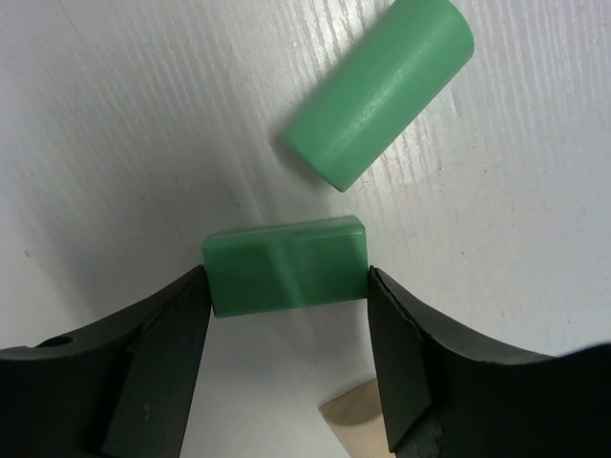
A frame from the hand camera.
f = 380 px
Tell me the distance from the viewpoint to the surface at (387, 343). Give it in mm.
112 millimetres.
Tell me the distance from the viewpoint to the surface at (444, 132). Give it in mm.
141 millimetres.
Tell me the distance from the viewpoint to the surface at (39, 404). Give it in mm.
53 millimetres.
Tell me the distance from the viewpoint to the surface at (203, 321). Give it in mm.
134 millimetres.
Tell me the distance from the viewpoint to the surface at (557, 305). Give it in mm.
170 millimetres.
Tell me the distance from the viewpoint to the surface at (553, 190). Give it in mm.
152 millimetres.
